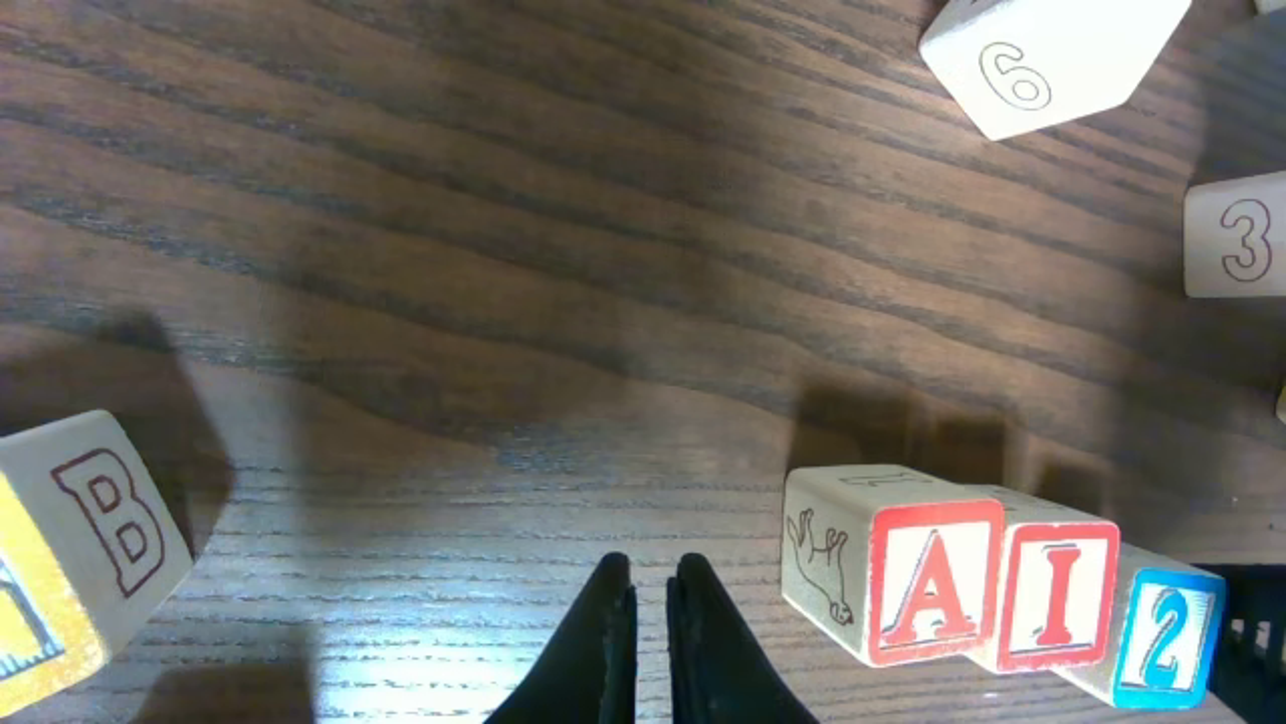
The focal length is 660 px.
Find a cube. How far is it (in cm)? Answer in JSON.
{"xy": [95, 562], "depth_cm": 8.1}
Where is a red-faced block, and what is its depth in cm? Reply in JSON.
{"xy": [1059, 554], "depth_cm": 12.6}
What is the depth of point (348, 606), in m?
0.114
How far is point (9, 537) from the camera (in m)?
0.073
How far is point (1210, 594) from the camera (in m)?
0.140
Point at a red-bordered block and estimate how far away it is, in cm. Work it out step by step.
Location: (935, 541)
Endpoints: (931, 659), (938, 504)
Apparent size = √((938 - 931)² + (659 - 504)²) = 155 px
Physical size ≈ 2.9 cm
Distance = focal length × physical size / apparent size = 660 × 2.9 / 155 = 12.3 cm
